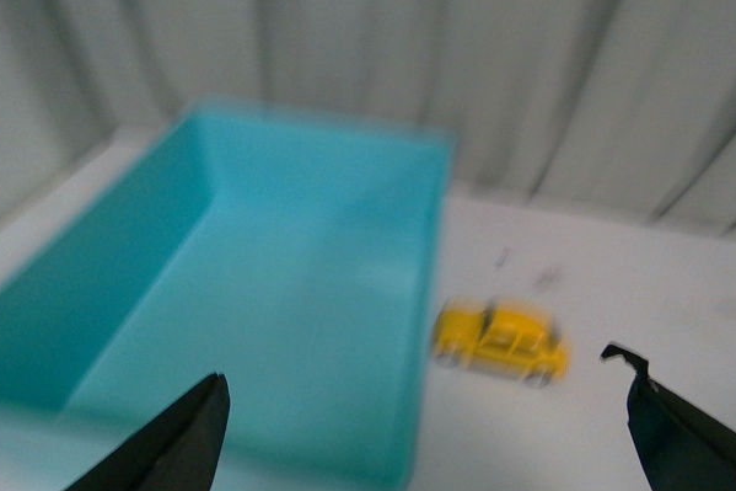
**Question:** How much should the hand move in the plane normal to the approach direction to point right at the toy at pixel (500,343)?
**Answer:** Right 8.5 cm, then down 15.7 cm.

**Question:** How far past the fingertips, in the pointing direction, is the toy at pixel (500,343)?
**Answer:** ~21.0 cm.

